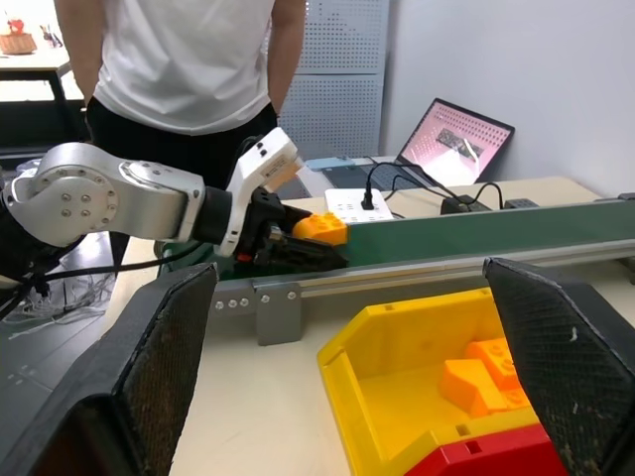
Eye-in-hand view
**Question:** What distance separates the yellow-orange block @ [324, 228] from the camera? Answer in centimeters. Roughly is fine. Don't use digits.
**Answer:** Thirty-six centimetres

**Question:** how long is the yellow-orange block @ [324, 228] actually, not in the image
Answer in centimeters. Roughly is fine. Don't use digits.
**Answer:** Five centimetres

